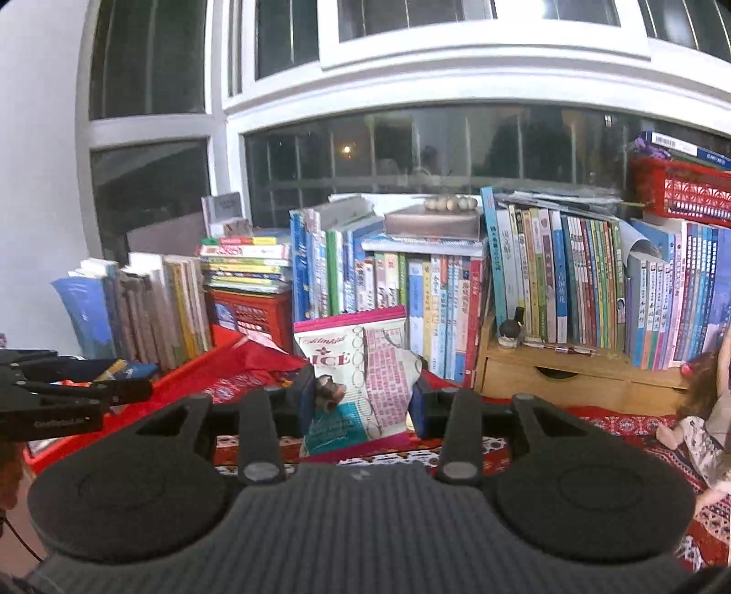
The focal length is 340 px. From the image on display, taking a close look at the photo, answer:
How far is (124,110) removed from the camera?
23.59 inches

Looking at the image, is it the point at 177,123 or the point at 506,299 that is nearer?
the point at 506,299

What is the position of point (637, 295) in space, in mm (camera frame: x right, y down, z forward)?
(408, 6, 383)

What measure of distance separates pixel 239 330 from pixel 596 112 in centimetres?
91.1

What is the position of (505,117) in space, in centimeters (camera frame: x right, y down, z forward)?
(30.8, -37.7, 61.9)

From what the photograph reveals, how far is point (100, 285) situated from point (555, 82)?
0.880 meters

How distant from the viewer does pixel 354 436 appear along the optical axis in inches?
4.77

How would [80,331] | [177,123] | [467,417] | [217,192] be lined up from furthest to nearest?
[217,192], [177,123], [80,331], [467,417]

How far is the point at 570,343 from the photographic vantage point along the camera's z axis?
48.6 cm

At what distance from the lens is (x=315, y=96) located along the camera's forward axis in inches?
28.17

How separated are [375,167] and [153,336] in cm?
64.9

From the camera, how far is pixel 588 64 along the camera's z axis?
1.322ft

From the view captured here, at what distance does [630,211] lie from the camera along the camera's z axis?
1.365ft

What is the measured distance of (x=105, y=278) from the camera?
458mm

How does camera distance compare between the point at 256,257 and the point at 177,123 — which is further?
the point at 177,123

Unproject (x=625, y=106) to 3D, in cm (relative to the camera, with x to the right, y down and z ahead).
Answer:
(47.7, -33.7, 40.7)

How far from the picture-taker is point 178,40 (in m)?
0.672

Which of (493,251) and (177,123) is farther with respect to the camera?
(177,123)

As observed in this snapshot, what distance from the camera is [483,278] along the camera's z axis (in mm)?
484

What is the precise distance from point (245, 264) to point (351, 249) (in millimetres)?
234

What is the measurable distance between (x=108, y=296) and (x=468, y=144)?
0.784 m

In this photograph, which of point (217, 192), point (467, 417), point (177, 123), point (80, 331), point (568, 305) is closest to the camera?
point (467, 417)

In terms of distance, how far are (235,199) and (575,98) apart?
89.2 cm
